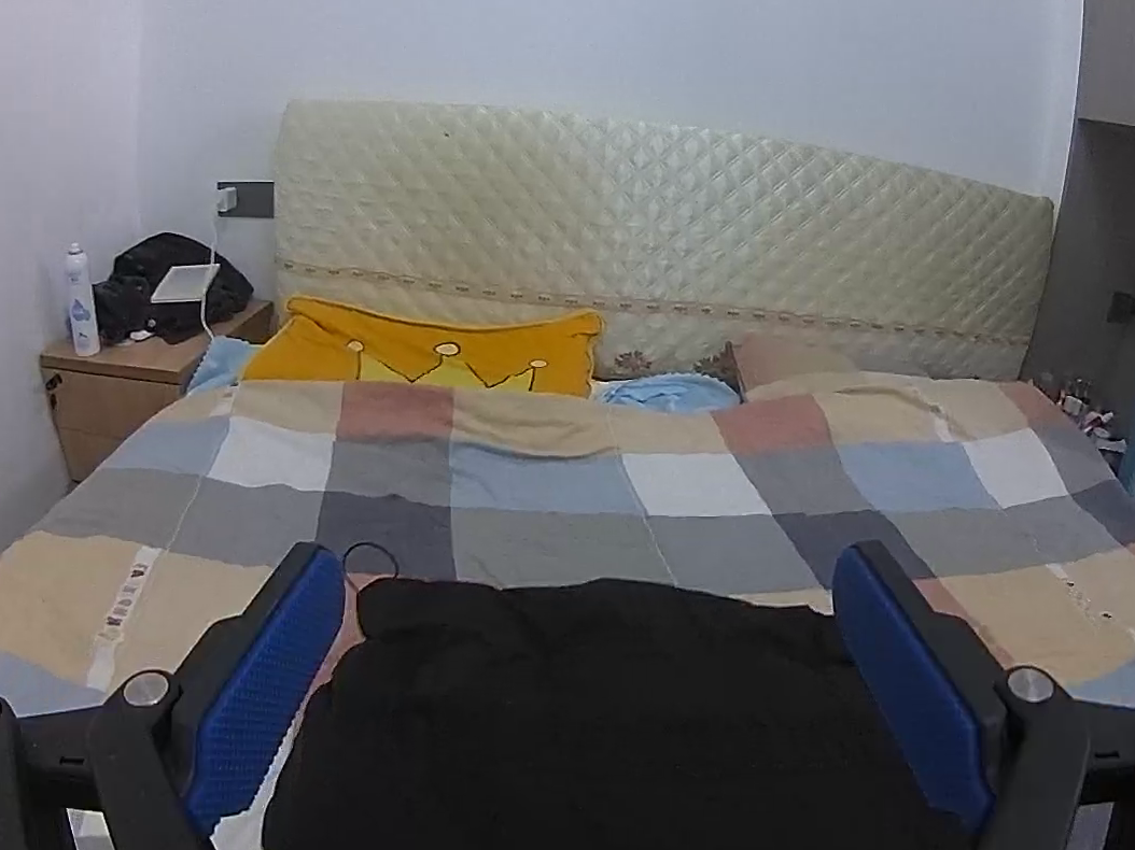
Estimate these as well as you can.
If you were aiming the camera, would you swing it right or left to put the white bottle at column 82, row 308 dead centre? left
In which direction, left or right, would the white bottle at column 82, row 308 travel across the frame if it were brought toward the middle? right
